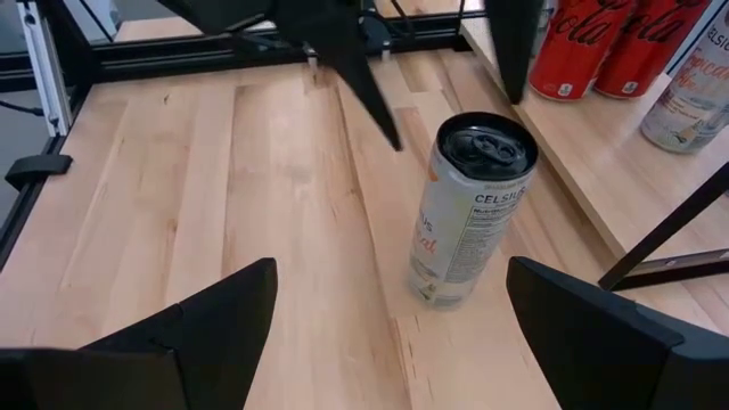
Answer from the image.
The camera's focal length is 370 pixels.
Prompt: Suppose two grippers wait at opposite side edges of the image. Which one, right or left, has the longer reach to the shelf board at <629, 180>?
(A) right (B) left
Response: B

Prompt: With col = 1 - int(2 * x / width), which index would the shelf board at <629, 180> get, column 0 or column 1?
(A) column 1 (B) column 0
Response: B

